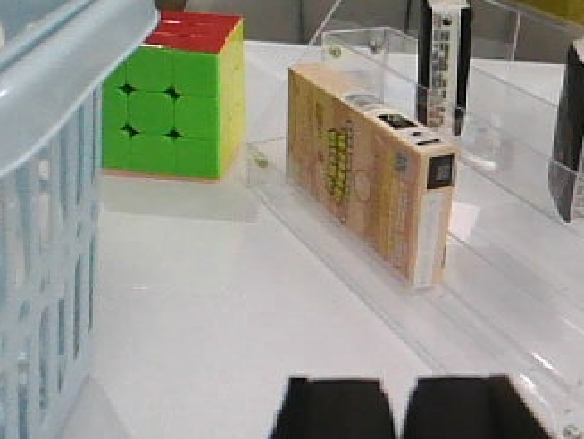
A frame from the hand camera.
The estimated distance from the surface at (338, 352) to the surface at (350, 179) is 11.6 cm.
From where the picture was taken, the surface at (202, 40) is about 58.3 cm away.
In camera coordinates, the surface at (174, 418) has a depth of 39.4 cm.
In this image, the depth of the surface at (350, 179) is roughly 51.1 cm.
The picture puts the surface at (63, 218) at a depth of 32.7 cm.
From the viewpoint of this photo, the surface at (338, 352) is 43.7 cm away.
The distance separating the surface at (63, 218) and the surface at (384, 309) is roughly 19.9 cm.
